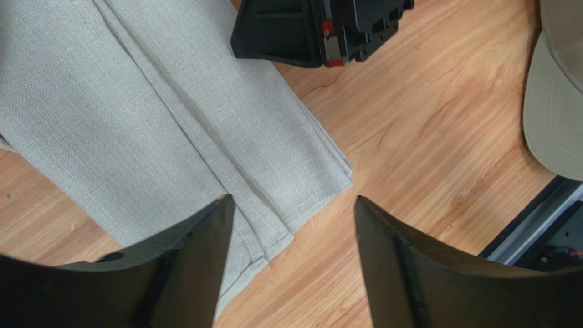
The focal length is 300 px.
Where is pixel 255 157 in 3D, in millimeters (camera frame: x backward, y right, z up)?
(-223, -30, 7)

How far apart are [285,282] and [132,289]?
0.205 meters

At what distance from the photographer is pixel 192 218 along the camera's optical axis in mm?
111

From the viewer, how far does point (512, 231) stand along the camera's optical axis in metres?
0.333

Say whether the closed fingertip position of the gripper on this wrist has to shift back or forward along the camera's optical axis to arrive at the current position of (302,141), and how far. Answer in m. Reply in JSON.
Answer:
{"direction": "forward", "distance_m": 0.084}

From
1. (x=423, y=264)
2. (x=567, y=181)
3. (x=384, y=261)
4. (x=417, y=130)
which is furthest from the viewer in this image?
(x=567, y=181)

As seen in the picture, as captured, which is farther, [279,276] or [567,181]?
[567,181]

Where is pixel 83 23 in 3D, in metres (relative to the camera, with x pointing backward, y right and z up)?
(-0.176, -0.128, 0.087)

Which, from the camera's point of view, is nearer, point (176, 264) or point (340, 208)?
point (176, 264)

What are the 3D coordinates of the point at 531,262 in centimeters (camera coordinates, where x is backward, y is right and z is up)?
(-34.0, 27.4, -11.1)

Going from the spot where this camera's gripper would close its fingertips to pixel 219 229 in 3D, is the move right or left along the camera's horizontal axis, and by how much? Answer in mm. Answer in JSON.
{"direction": "left", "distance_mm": 31}

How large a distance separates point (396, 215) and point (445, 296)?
0.224m

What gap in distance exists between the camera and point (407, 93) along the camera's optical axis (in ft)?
0.852

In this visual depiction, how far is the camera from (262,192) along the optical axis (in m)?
0.229

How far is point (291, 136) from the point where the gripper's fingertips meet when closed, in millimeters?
92

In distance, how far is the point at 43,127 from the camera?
6.97 inches

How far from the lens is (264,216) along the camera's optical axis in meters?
0.232

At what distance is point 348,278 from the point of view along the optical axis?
0.881 ft

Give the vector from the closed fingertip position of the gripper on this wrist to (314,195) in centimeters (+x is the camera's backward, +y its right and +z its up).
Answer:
(-9.5, 1.7, -0.5)

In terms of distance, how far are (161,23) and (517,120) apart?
1.135 feet

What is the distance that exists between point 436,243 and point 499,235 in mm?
305

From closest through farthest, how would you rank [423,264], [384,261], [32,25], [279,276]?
1. [423,264]
2. [384,261]
3. [32,25]
4. [279,276]

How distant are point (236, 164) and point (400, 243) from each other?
0.499 feet

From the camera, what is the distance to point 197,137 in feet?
0.678

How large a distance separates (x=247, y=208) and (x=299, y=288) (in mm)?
87

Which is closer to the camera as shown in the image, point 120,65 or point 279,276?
point 120,65

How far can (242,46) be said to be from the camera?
183mm
